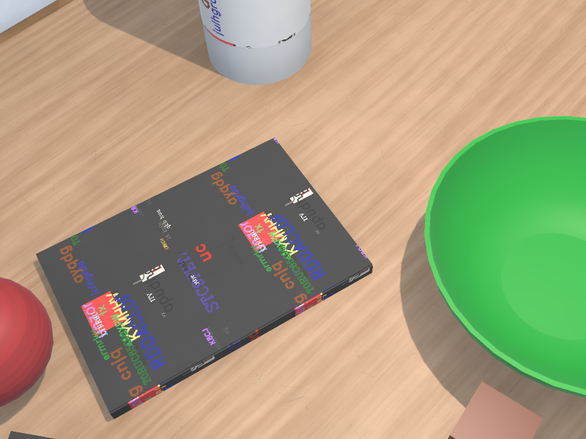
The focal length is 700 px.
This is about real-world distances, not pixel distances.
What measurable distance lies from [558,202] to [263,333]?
223 millimetres

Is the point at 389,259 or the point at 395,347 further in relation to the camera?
the point at 389,259

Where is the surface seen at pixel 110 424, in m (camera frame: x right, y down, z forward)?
(-0.111, 0.125, 0.425)

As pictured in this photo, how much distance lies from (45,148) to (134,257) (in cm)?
13.6

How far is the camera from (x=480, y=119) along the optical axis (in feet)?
1.786

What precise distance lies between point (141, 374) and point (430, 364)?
0.179 meters

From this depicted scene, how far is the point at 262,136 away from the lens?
543mm

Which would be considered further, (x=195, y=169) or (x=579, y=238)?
(x=195, y=169)

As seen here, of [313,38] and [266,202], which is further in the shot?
[313,38]

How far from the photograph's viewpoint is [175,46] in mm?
601

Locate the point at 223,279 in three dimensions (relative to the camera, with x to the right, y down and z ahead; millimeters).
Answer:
(-46, 40, 464)

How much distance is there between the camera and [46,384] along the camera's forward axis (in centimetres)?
44.1

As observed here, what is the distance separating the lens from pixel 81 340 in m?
0.444

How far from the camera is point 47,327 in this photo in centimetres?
41.9

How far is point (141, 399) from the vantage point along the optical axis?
0.426m

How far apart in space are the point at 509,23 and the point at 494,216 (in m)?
0.210

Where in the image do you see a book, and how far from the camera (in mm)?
(198, 273), 467 mm

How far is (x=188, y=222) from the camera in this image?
49.0cm
